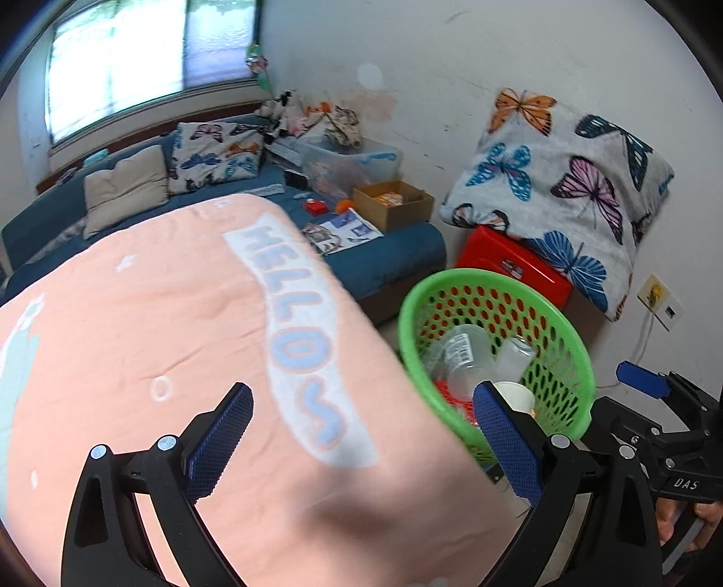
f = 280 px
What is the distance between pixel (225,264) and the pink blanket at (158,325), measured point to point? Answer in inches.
4.9 inches

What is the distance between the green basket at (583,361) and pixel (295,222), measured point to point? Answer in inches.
39.5 inches

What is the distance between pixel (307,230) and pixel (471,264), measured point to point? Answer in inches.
23.4 inches

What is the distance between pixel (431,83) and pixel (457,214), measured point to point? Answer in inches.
24.1 inches

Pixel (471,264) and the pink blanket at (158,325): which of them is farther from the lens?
pixel (471,264)

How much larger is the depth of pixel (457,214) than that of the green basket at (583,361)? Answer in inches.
16.8 inches

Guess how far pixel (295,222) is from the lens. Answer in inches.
40.1 inches

